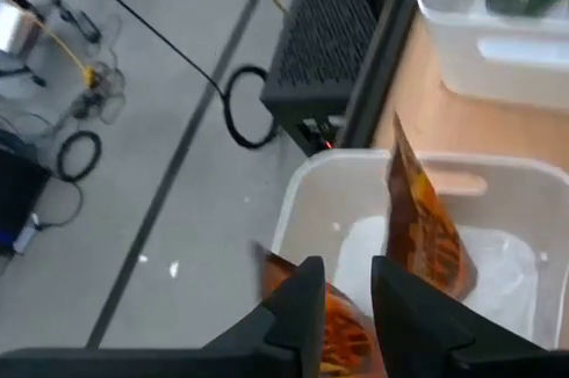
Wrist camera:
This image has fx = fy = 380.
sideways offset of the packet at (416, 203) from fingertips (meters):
right 0.03
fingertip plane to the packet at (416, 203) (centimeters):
4
